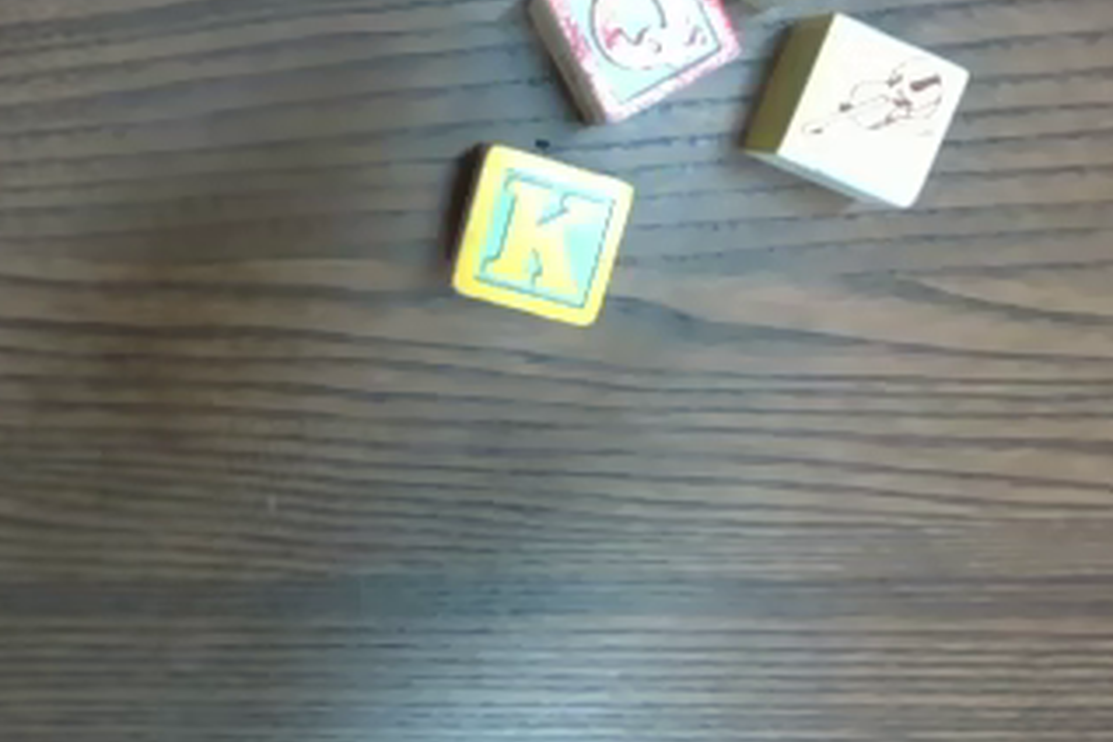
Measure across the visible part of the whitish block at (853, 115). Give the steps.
True span ≈ 3.0 cm
Opposite edges: (826, 182), (887, 37)
Apparent span = √((887 − 826)² + (182 − 37)²) = 157 px
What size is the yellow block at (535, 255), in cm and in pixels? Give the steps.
True span ≈ 2.9 cm
Opposite edges: (521, 310), (561, 165)
Apparent span = √((561 − 521)² + (310 − 165)²) = 150 px
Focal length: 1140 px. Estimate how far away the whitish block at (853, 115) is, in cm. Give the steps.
Distance from the camera = focal length × true span ÷ apparent span = 1140 × 3.0 ÷ 157 = 21.8 cm
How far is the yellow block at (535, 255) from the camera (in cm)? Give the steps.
Distance from the camera = focal length × true span ÷ apparent span = 1140 × 2.9 ÷ 150 = 22.0 cm
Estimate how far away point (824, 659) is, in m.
0.28
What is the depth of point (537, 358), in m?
0.26
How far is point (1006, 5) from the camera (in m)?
0.25
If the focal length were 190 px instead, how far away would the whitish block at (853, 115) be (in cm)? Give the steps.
Distance from the camera = focal length × true span ÷ apparent span = 190 × 3.0 ÷ 157 = 3.6 cm
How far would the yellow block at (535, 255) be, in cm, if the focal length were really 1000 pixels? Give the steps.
Distance from the camera = focal length × true span ÷ apparent span = 1000 × 2.9 ÷ 150 = 19.3 cm
